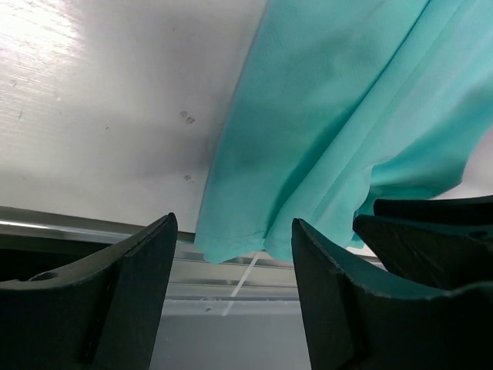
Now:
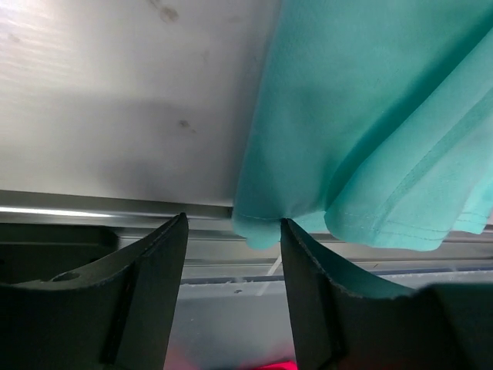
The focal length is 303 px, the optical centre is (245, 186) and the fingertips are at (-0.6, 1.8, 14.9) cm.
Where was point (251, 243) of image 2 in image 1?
[213, 262]
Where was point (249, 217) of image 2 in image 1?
[210, 238]
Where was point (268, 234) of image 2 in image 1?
[224, 254]
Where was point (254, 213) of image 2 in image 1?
[214, 235]
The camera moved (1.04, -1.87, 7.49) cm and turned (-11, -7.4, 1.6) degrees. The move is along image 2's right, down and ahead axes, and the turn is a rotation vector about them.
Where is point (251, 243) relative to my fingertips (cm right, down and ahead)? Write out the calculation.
In image 1: (213, 262)
Lens distortion: small
With the camera's turn undone = (213, 262) rotated by (11, 7.4, -1.6) degrees = (254, 202)
Parallax in y = 202 - 243 = -41 px
Pixels from centre = 202 - 186 = 16 px
Depth = (focal length * move down - pixels from centre * move ahead) / parallax = (303 * (-1.87) - 16 * 7.49) / (-41) = (-566.61 - 119.84) / (-41) = -686.45 / (-41) = 16.7 cm
Right of the camera = (x - centre x) * depth / focal length = (251 - 245) * 16.7 / 303 = 0.3 cm
Down from the camera = (y - centre y) * depth / focal length = (243 - 186) * 16.7 / 303 = 3.1 cm
Offset = (right, down, depth) - fingertips = (0.3, 3.1, 16.7) - (-0.6, 1.8, 14.9) = (0.9, 1.3, 1.8) cm
Between the fingers? no
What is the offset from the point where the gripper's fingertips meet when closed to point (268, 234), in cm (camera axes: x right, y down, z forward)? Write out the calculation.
In image 1: (224, 254)
Lens distortion: small
With the camera's turn undone = (224, 254) rotated by (11, 7.4, -1.6) degrees = (264, 195)
Parallax in y = 195 - 234 = -39 px
Pixels from centre = 195 - 186 = 9 px
Depth = (focal length * move down - pixels from centre * move ahead) / parallax = (303 * (-1.87) - 9 * 7.49) / (-39) = (-566.61 - 67.41) / (-39) = -634.02 / (-39) = 16.3 cm
Right of the camera = (x - centre x) * depth / focal length = (268 - 245) * 16.3 / 303 = 1.2 cm
Down from the camera = (y - centre y) * depth / focal length = (234 - 186) * 16.3 / 303 = 2.6 cm
Offset = (right, down, depth) - fingertips = (1.2, 2.6, 16.3) - (-0.6, 1.8, 14.9) = (1.8, 0.8, 1.4) cm
Between the fingers? maybe
